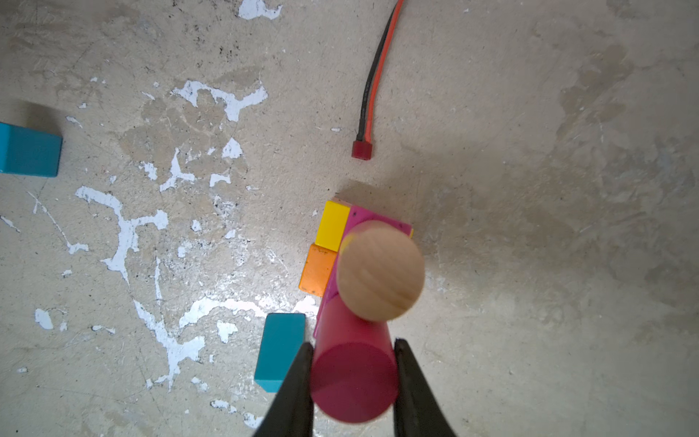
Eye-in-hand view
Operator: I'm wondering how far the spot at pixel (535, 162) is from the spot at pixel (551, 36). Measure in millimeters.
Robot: Close to 85 millimetres.
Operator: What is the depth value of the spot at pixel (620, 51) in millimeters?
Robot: Maybe 178 millimetres.
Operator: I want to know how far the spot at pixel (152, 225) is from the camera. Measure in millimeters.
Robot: Close to 186 millimetres.
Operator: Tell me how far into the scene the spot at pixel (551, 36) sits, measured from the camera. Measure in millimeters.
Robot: Roughly 178 millimetres from the viewpoint.
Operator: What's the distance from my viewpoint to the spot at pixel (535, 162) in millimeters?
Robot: Looks like 182 millimetres.
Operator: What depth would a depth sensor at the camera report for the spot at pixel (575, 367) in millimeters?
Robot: I'd estimate 189 millimetres.
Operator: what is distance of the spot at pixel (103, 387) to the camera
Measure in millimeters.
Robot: Looks like 192 millimetres.
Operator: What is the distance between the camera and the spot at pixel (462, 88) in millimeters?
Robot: Estimated at 180 millimetres.
